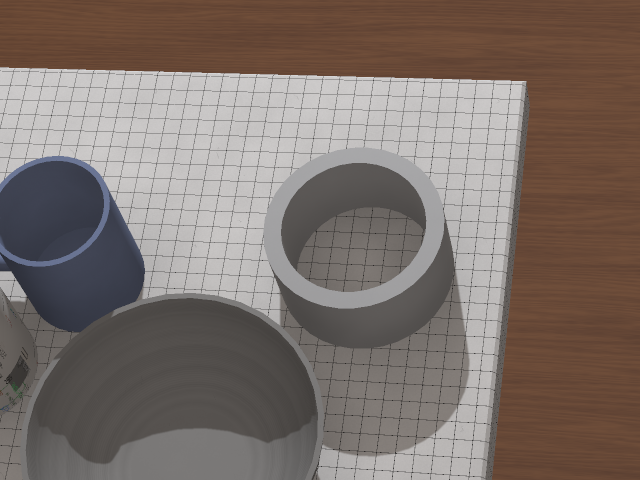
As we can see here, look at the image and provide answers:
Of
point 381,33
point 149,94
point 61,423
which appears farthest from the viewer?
point 381,33

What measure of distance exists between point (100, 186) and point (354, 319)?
15.0 centimetres

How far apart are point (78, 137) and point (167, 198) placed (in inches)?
2.76

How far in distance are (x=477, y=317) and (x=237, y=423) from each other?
5.41 inches

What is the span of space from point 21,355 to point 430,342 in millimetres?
215

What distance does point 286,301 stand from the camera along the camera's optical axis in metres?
1.09

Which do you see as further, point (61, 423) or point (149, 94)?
point (149, 94)

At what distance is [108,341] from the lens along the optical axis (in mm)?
1072

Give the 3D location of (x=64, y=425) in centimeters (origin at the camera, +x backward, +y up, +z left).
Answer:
(-106.5, -9.6, 13.2)

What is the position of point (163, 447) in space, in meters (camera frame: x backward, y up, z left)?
(-1.071, -0.108, 0.081)

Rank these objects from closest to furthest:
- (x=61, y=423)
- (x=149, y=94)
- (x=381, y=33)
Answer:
(x=61, y=423)
(x=149, y=94)
(x=381, y=33)

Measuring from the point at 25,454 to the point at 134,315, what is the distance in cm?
9.2

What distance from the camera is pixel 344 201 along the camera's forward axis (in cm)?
111.6

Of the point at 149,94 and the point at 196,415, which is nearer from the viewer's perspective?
the point at 196,415

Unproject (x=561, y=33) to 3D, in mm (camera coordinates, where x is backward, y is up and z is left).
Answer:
(-2181, 219, -256)

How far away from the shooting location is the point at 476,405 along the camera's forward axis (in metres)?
1.06

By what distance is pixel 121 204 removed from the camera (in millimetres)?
1151

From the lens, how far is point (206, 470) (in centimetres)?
106.1

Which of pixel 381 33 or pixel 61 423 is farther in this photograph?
pixel 381 33

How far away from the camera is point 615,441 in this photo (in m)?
1.95

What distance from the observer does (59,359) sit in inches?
41.59

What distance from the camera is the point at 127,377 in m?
1.08

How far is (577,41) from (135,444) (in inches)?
47.29
